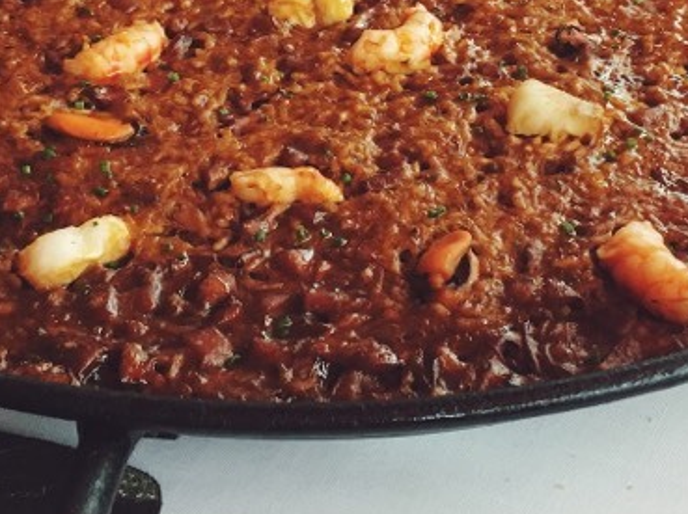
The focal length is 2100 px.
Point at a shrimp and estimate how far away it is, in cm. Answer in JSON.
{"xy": [73, 252], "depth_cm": 70.7}
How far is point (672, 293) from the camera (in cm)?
69.3
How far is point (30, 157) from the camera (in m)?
0.76
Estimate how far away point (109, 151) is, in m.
0.76
